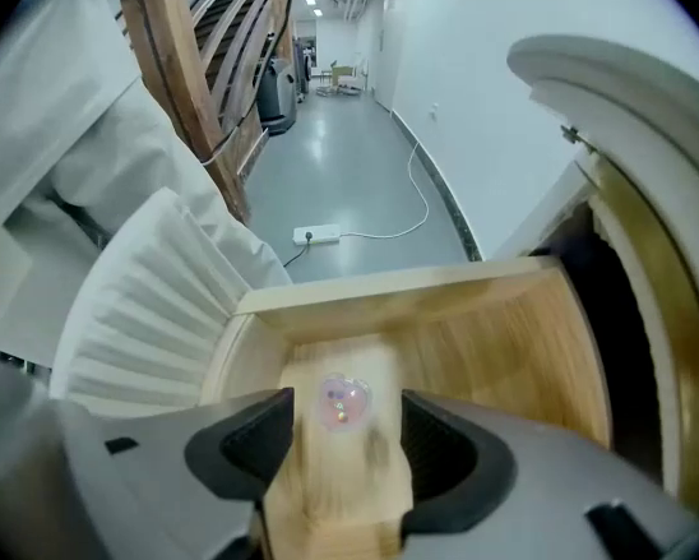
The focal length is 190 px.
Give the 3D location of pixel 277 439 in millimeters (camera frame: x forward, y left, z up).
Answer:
(82, 40, -87)

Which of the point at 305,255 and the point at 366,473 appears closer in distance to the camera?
the point at 366,473

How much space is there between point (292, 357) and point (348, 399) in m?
0.07

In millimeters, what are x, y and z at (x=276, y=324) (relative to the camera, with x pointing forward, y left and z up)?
(134, 54, -32)

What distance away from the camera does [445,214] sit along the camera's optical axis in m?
1.14

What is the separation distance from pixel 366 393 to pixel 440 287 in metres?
0.12

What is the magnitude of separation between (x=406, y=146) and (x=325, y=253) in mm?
1455

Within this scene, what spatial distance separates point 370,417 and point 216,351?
147 mm

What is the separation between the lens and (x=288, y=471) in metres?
0.13

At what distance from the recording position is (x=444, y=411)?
0.07 metres

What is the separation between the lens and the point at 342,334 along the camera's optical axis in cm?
18.8

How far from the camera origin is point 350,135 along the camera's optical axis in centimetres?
162.5

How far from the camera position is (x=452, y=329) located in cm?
20.0

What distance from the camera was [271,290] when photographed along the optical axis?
11.3 centimetres

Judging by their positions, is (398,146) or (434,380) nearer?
(434,380)

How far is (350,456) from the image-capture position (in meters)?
0.14

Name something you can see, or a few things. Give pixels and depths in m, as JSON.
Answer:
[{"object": "open wooden drawer", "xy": [495, 342], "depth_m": 0.190}]

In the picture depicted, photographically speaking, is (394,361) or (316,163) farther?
(316,163)
